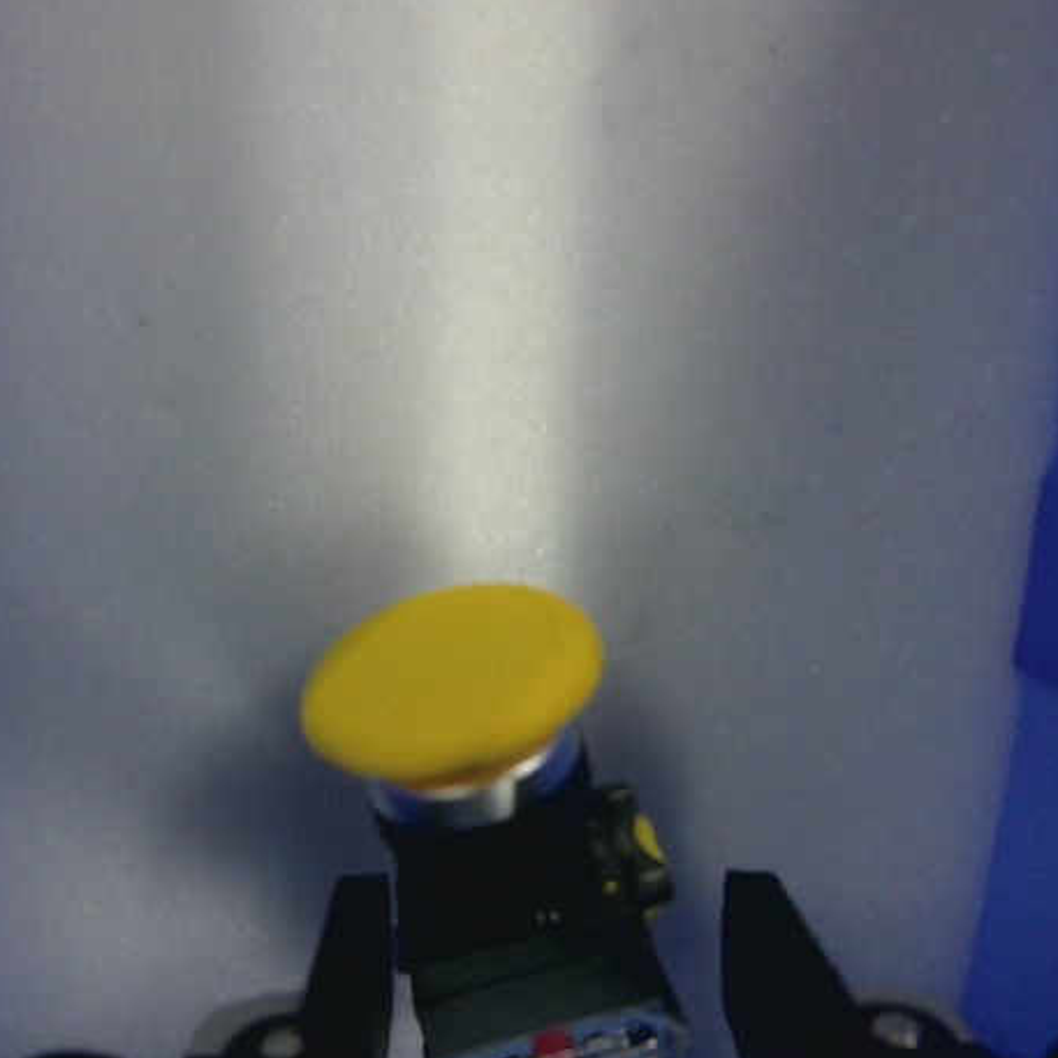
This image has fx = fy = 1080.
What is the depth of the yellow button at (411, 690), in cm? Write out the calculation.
Physical size ≈ 4.2 cm
Edges: (301, 702), (601, 672)
Apparent size = √((601 - 301)² + (702 - 672)²) = 301 px
Distance from the camera = focal length · physical size / apparent size = 1080 · 4.2 / 301 = 15.1 cm
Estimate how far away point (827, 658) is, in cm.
17.7
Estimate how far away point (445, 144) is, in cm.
15.0
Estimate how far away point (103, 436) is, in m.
0.152
